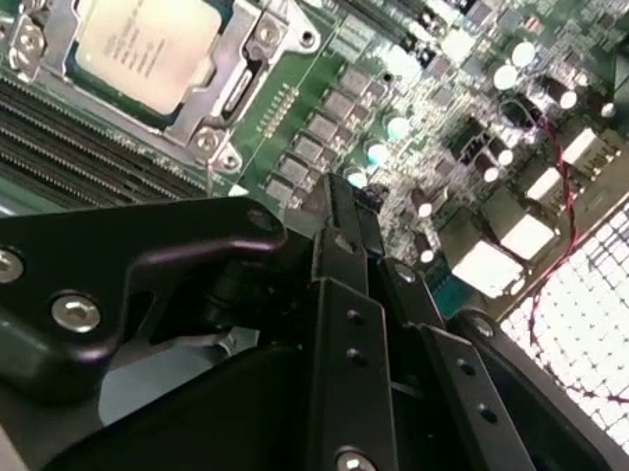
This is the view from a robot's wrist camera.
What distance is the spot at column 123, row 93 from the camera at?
Depth: 19.7 centimetres.

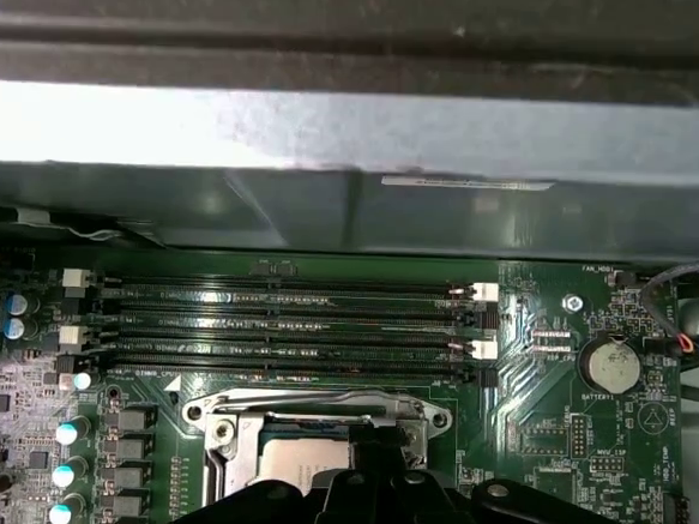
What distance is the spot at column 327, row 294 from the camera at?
Depth: 18.4 centimetres.

